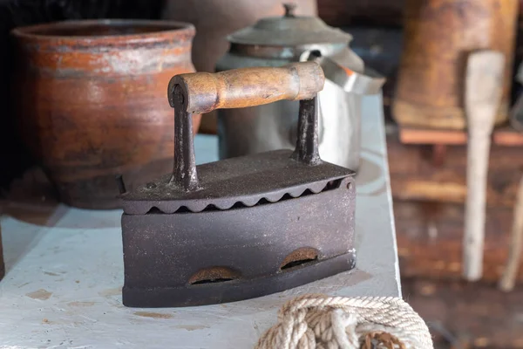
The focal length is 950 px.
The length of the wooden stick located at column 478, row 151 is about 37.8 cm.
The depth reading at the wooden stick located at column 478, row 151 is 157.2 cm.
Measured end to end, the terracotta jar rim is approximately 21.7 cm.
